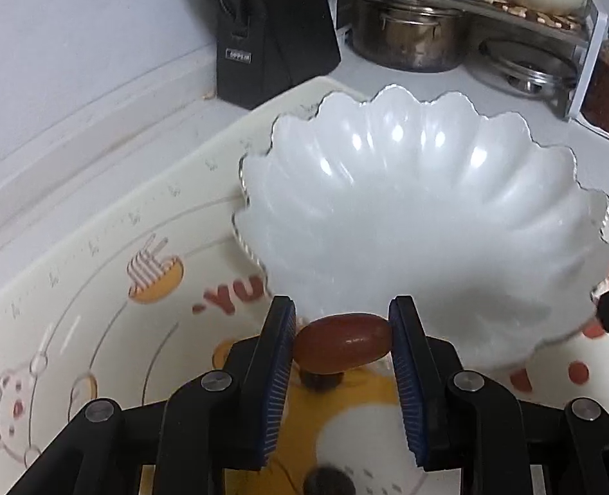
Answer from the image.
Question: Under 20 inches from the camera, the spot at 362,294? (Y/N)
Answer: Y

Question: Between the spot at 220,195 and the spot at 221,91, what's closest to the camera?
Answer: The spot at 220,195

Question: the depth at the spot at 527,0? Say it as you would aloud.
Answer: Fifteen inches

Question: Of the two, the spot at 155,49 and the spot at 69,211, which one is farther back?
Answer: The spot at 155,49

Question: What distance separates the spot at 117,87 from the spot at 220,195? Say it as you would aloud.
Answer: Eight inches

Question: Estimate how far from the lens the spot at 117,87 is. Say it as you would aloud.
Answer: Sixteen inches

